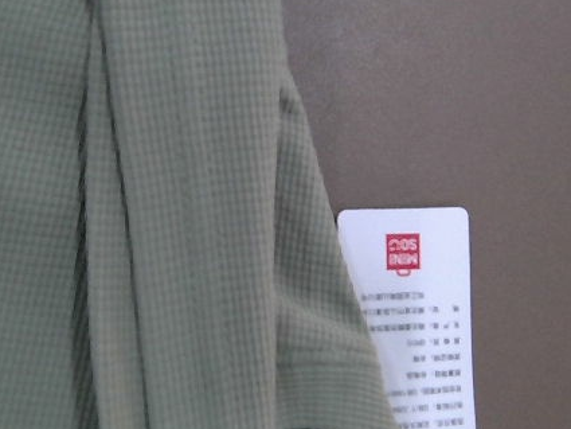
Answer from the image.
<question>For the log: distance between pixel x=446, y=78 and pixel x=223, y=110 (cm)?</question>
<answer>approx. 7.2 cm</answer>
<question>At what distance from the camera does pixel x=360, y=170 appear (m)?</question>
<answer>approx. 0.179 m</answer>
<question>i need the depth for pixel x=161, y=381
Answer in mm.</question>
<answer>approx. 145 mm</answer>
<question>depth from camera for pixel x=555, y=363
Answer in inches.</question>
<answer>approx. 7.6 in</answer>
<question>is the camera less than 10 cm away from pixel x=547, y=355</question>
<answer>no</answer>
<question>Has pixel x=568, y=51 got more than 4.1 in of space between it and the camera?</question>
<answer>yes</answer>
